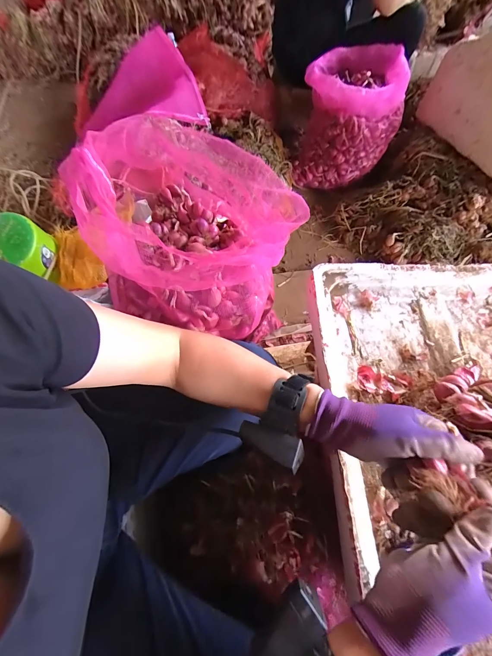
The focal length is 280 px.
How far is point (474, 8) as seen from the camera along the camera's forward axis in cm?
112.1

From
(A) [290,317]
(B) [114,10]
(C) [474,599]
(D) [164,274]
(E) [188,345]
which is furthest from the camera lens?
(B) [114,10]

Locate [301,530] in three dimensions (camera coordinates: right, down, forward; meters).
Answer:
(0.089, 0.324, 0.450)

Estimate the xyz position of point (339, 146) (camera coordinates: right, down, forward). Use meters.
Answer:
(0.340, -0.659, 1.021)

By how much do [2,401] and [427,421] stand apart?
1.164 feet

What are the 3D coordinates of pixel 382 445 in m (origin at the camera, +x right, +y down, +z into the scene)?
(0.128, 0.111, 0.265)

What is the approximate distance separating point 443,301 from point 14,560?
0.622 m

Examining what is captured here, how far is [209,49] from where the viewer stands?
1.092m

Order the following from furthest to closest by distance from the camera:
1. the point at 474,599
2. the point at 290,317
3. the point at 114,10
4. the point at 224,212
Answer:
the point at 114,10, the point at 290,317, the point at 224,212, the point at 474,599

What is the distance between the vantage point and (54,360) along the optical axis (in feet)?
0.711

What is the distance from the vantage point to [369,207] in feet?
3.455

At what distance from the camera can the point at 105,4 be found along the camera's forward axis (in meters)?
1.134

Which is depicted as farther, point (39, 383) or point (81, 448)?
point (81, 448)

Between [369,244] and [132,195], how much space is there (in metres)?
0.839

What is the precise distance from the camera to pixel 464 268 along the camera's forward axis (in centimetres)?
48.6

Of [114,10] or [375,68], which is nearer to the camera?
[375,68]

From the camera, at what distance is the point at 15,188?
3.572ft

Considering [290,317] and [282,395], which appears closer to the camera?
[282,395]

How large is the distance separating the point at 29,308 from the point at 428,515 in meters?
0.355

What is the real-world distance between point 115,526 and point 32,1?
2.457 m

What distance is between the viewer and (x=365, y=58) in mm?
975

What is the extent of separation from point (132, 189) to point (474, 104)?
1.177 m

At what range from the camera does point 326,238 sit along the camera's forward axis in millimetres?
1078
